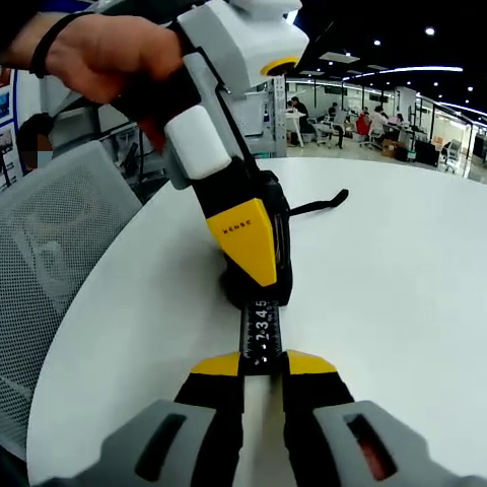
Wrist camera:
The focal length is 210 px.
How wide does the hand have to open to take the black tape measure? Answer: 2.3 cm
